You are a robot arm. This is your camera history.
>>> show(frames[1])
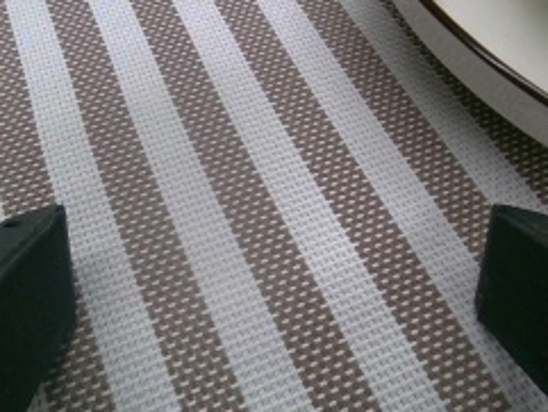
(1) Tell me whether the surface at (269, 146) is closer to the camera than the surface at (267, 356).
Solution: no
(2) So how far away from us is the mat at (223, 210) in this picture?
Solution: roughly 11.0 cm
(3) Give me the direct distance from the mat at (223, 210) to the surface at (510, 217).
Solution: roughly 5.6 cm
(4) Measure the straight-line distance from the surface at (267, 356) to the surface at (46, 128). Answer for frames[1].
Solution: roughly 7.5 cm
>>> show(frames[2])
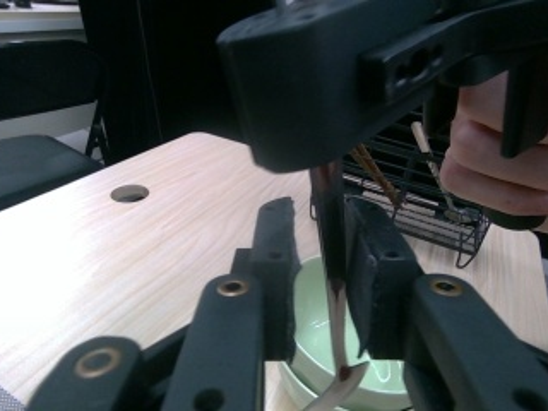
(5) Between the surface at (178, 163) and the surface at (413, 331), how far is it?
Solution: roughly 56.8 cm
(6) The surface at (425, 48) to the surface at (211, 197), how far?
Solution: roughly 46.4 cm
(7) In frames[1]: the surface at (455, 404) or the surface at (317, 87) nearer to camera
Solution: the surface at (455, 404)
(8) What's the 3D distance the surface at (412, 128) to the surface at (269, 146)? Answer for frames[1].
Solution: roughly 3.6 cm
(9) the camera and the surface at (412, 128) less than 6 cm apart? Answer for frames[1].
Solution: no
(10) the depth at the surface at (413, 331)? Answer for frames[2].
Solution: roughly 7.2 cm
